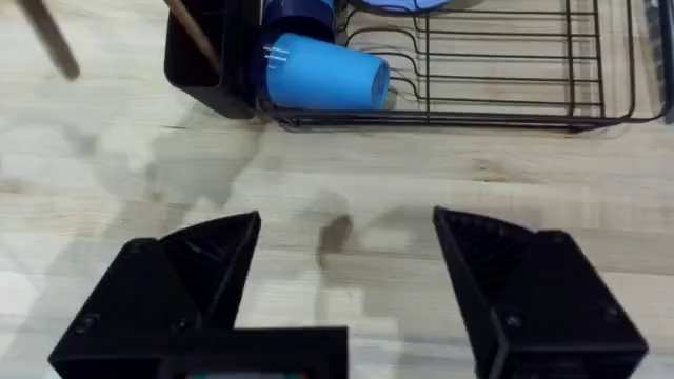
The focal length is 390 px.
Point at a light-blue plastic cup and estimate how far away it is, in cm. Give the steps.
Location: (326, 77)
Endpoints: (260, 67), (389, 80)
Size in pixels = sqrt((389 - 260)^2 + (80 - 67)^2) = 130 px
Real size ≈ 12.3 cm
Distance from the camera = focal length * real size / size in pixels = 390 * 12.3 / 130 = 36.9 cm
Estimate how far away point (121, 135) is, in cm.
46.3
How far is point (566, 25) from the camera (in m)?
0.455
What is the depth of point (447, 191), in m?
0.435
